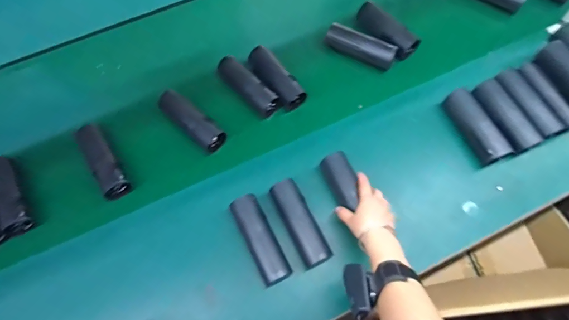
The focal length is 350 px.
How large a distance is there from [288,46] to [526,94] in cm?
52.1

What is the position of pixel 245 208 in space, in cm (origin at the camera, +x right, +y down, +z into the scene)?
(-7.3, 8.9, 64.3)

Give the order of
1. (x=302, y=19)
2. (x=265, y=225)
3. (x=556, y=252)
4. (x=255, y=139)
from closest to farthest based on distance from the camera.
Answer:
(x=265, y=225) < (x=255, y=139) < (x=556, y=252) < (x=302, y=19)

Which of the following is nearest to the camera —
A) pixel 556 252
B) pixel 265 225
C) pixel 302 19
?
pixel 265 225

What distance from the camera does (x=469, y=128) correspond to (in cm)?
71.6

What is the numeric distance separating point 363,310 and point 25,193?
807 mm

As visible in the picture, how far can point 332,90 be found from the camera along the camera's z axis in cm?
87.5

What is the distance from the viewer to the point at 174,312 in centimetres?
63.6

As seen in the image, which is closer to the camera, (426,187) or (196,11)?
(426,187)

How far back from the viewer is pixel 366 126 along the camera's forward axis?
79.5 cm

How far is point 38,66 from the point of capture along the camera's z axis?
956 mm

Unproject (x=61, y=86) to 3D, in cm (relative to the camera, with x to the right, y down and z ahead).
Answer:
(-70.5, -23.2, 109.5)

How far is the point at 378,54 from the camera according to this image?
796 millimetres

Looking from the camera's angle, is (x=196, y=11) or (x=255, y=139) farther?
(x=196, y=11)

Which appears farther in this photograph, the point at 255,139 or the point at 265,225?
the point at 255,139

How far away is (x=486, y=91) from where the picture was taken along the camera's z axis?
74.5 centimetres

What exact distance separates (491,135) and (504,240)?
456mm

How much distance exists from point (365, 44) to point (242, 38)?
521 mm

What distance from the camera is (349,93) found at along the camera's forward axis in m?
0.88

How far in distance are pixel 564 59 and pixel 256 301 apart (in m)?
0.77

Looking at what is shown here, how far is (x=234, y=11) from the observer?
3.700 feet

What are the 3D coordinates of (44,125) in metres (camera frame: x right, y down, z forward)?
(-0.822, -0.117, 1.187)

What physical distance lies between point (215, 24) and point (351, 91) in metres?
0.51
